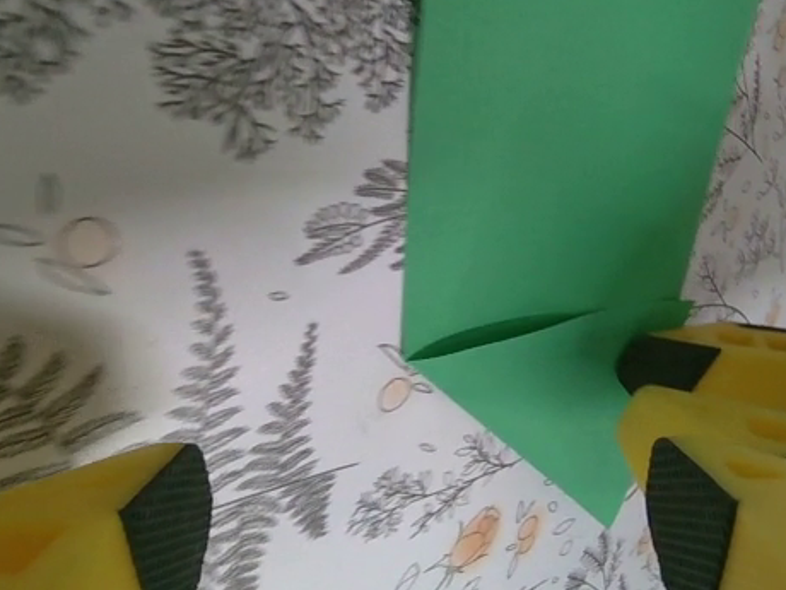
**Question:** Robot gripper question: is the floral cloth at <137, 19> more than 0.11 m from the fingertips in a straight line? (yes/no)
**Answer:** No

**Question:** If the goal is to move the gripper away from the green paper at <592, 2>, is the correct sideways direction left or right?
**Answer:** Left

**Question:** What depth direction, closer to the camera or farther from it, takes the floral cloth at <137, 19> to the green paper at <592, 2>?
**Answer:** Farther

